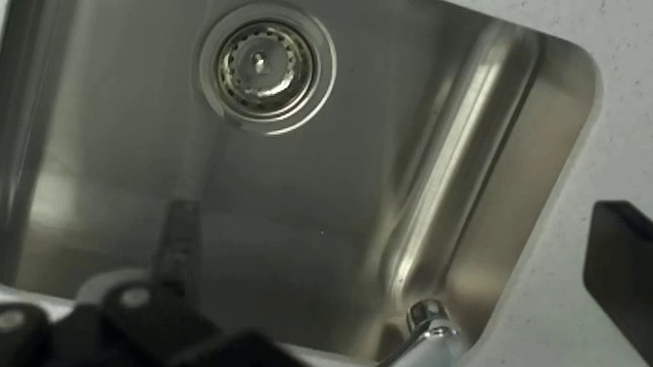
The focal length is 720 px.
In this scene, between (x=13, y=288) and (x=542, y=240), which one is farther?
(x=542, y=240)

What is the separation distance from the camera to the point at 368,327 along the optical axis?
658 mm

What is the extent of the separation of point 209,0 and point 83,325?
0.49m

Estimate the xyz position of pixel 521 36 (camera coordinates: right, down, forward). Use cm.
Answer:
(15.0, -11.5, 57.0)

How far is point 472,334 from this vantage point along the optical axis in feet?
1.88

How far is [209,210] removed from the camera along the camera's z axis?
25.26 inches

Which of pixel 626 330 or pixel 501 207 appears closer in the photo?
pixel 626 330

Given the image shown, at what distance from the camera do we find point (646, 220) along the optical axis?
0.15m

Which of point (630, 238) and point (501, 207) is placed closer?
point (630, 238)

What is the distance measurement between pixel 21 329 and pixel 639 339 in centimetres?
11.4

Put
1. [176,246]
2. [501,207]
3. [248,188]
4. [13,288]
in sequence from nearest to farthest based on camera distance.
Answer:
[176,246] → [13,288] → [501,207] → [248,188]

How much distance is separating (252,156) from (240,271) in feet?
0.35

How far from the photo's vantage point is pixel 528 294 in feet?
1.80

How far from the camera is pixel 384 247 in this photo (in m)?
0.68

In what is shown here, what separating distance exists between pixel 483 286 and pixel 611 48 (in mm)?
208

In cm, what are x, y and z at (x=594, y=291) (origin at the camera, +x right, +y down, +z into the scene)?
(5.8, 2.3, 16.5)

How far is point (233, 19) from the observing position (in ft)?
1.91

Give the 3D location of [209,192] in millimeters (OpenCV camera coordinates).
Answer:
(-105, 8, 636)

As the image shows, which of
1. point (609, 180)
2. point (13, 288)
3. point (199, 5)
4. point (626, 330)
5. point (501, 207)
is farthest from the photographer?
point (501, 207)

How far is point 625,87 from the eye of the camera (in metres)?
0.50

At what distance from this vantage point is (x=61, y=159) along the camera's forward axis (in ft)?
1.92

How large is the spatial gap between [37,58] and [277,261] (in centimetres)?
27.9

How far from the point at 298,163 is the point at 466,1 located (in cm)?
24.3
